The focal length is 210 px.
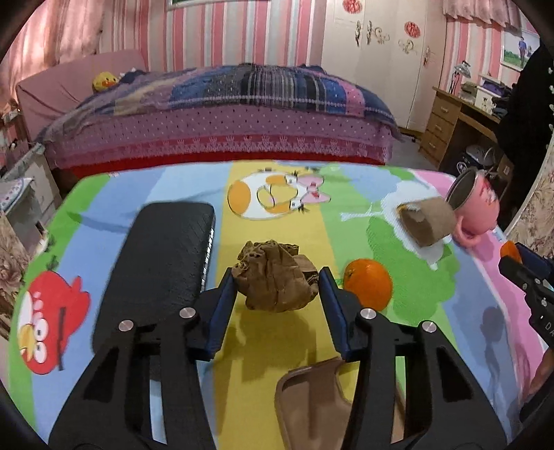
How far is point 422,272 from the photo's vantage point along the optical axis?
0.164 metres

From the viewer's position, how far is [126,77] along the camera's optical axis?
4.643 feet

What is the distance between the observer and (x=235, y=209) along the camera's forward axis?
20.5 cm

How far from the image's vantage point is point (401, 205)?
0.214 metres

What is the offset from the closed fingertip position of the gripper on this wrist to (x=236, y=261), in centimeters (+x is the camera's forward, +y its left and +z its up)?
(3.5, 3.2, 0.2)

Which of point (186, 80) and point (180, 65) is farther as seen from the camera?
point (180, 65)

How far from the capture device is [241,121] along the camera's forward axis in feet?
2.659

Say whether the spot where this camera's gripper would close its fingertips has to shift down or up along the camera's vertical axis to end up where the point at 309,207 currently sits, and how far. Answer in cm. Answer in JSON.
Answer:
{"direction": "up", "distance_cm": 4.8}

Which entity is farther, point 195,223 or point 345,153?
point 345,153

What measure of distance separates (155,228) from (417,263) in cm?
24.2

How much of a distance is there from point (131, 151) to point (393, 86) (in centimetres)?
252.1

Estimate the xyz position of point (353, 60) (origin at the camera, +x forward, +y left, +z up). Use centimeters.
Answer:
(164.0, -78.4, 163.7)

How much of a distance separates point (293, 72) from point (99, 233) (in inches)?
44.78

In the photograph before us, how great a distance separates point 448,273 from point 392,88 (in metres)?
2.516

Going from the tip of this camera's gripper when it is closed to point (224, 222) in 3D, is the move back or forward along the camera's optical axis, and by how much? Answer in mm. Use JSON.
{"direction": "forward", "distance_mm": 63}

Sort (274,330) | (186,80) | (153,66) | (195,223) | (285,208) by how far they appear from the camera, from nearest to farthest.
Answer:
(274,330)
(195,223)
(285,208)
(186,80)
(153,66)

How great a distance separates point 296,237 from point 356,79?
2342 mm

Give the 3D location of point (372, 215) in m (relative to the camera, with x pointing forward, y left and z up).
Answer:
(0.213, -0.102, 0.005)

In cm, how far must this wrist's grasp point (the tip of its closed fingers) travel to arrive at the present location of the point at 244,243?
5.8

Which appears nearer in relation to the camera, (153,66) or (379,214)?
(379,214)

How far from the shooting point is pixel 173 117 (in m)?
0.765

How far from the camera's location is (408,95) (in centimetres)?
183.2

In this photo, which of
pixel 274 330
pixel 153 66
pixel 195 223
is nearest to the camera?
pixel 274 330

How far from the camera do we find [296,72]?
943mm

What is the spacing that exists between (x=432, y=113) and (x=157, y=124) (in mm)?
2251

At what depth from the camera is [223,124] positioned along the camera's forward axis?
81.1cm

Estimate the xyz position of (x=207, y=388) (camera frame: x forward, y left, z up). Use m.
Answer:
(0.096, 0.043, -0.103)
